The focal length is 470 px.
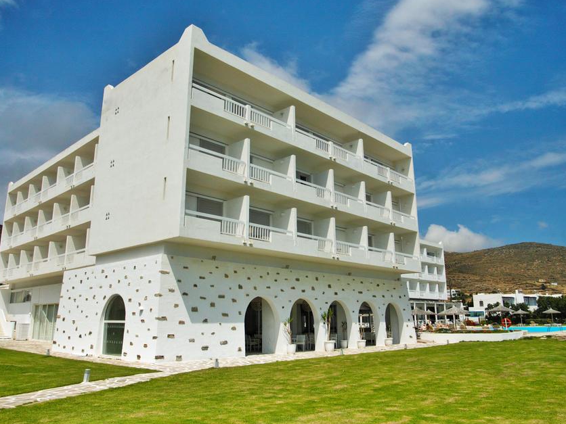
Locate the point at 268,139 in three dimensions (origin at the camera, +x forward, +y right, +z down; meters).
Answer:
(22.47, -0.70, -3.50)

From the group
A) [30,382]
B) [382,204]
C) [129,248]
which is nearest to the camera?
[30,382]

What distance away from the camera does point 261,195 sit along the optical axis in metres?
21.9

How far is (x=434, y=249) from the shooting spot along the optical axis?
66070 mm

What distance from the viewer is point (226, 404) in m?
9.23

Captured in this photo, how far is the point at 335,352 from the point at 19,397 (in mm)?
15377

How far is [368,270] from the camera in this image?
28.2 metres

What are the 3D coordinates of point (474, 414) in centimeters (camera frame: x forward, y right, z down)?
(819, 332, 352)

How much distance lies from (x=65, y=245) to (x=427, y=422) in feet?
95.1

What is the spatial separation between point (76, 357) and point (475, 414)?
58.7 ft

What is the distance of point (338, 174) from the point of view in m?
27.4

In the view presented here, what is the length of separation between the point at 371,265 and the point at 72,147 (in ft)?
65.0

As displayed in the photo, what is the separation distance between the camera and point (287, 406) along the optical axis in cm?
916

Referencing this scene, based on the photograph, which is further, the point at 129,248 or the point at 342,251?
the point at 342,251

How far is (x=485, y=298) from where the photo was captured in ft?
237

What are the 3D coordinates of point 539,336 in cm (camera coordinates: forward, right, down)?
(2931, 1589, 772)

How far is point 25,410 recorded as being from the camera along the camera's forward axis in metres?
8.84

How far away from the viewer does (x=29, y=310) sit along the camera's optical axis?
32767mm

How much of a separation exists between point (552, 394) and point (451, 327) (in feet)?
111

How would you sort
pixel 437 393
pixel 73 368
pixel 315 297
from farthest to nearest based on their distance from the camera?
pixel 315 297
pixel 73 368
pixel 437 393

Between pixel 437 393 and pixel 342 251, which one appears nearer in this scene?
pixel 437 393

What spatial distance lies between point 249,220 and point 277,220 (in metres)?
1.65

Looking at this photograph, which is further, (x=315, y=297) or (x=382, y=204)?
(x=382, y=204)
